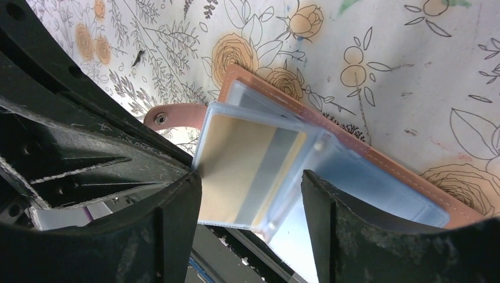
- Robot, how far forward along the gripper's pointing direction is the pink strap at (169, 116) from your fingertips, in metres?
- 0.044 metres
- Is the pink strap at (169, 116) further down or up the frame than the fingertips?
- up
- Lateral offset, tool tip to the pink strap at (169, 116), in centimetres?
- 5.6 centimetres left
